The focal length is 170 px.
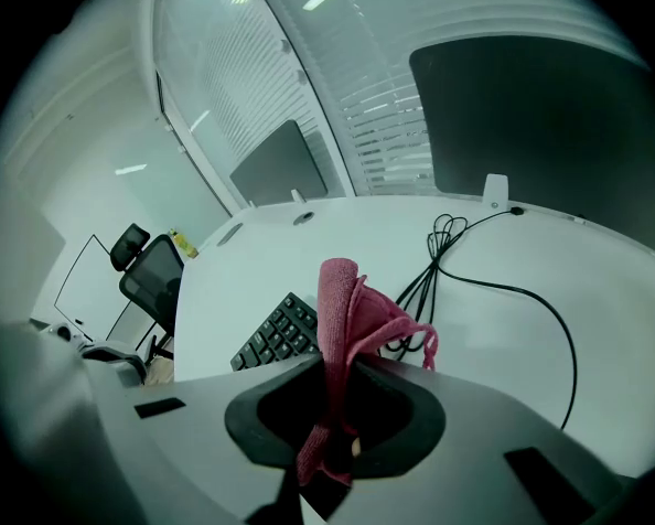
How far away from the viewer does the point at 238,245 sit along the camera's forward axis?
577 mm

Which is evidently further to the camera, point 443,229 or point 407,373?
point 443,229

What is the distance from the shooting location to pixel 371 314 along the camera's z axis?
10.3cm

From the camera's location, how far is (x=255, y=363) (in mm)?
161

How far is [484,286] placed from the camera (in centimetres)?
13.0

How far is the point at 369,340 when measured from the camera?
94mm

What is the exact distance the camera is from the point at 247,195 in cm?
92.2

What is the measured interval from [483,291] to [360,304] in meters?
0.138

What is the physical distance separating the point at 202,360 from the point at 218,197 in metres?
2.293

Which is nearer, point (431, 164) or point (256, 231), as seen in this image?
point (431, 164)

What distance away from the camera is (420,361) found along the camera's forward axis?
0.115m

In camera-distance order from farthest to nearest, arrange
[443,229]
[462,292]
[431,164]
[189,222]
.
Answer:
[189,222], [431,164], [443,229], [462,292]

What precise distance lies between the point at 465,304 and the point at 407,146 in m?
0.304

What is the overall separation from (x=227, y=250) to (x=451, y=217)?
69.2 centimetres

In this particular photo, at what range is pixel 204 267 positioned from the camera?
2.002ft

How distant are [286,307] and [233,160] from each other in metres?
1.010

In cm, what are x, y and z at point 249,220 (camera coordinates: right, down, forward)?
(-39.8, -21.9, 80.8)

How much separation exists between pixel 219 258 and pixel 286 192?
1.172 feet

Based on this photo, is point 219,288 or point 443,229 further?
point 219,288

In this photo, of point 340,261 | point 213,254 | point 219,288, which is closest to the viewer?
point 340,261

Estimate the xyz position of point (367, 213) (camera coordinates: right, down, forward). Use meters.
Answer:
(0.084, -0.105, 0.340)

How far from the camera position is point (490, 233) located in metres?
0.167

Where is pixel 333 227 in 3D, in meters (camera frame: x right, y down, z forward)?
(0.013, -0.075, 0.355)
